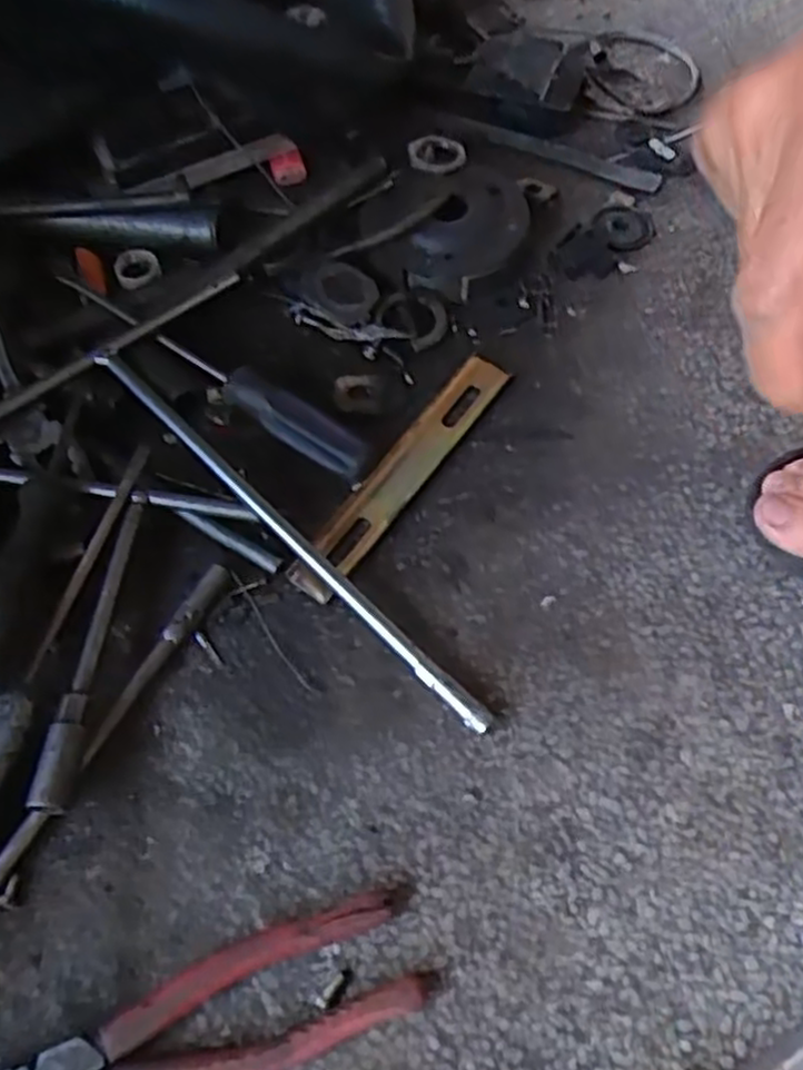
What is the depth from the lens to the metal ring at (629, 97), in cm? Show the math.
Edges: (593, 77), (701, 77)
Real size across the line of sight ≈ 8.2 cm
Apparent size = 701 - 593 = 108 px
Focal length ≈ 840 px
Distance from the camera = focal length × real size / apparent size = 840 × 8.2 / 108 = 63.8 cm
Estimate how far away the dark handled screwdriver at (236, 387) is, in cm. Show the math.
Edges: (60, 276), (365, 473)
Real size across the line of sight ≈ 20.6 cm
Apparent size = √((365 - 60)² + (473 - 276)²) = 363 px
Distance from the camera = focal length × real size / apparent size = 840 × 20.6 / 363 = 47.7 cm
